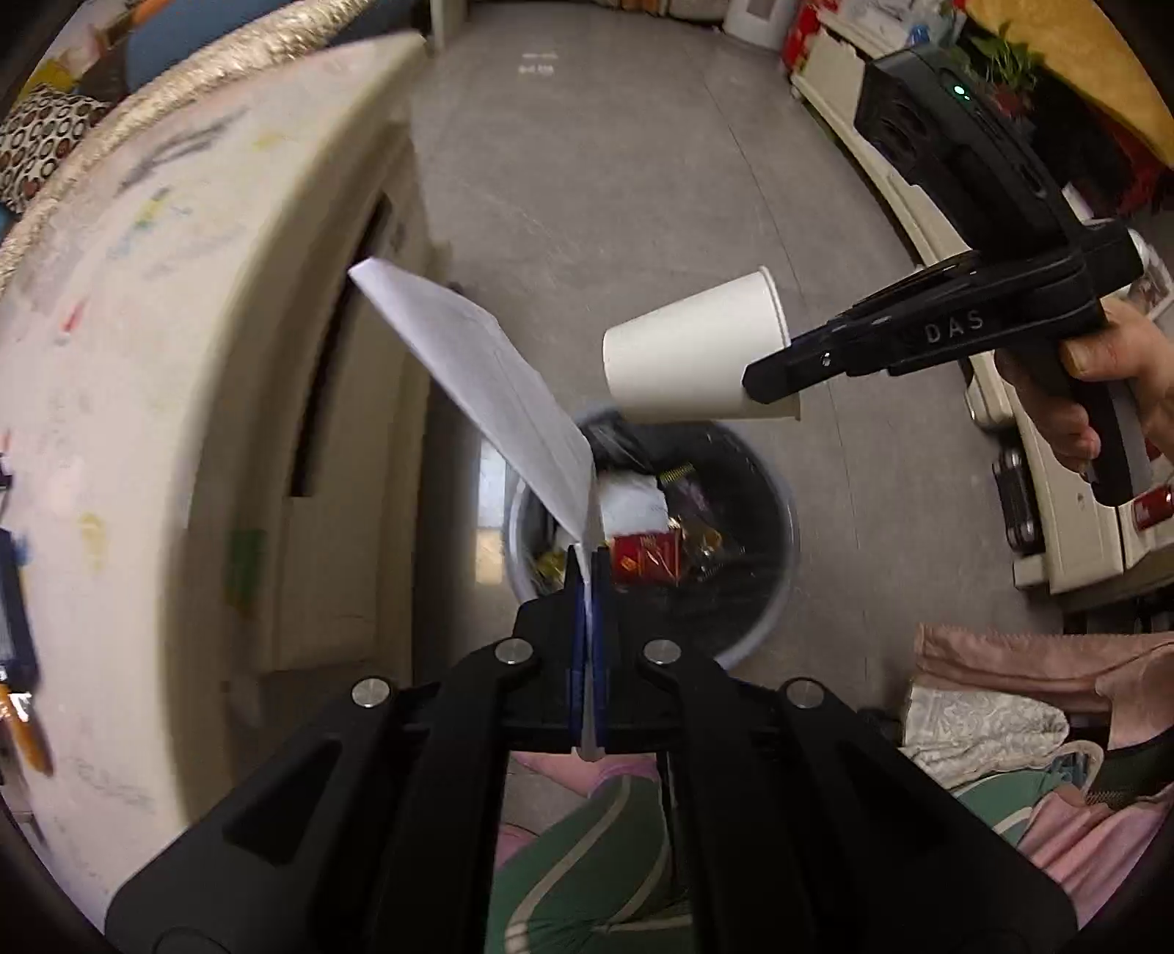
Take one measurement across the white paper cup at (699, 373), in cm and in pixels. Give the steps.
Physical span ~ 6.0 cm
Edges: (688, 298), (706, 419)
Span in the image = sqrt((706 - 688)**2 + (419 - 298)**2) = 122 px
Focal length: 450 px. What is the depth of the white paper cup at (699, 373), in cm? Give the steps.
Distance = focal length * physical span / span in the image = 450 * 6.0 / 122 = 22.1 cm
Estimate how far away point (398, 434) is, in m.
0.49
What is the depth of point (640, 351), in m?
0.22
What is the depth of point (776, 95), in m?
1.22
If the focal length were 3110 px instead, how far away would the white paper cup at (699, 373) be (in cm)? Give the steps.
Distance = focal length * physical span / span in the image = 3110 * 6.0 / 122 = 153.0 cm
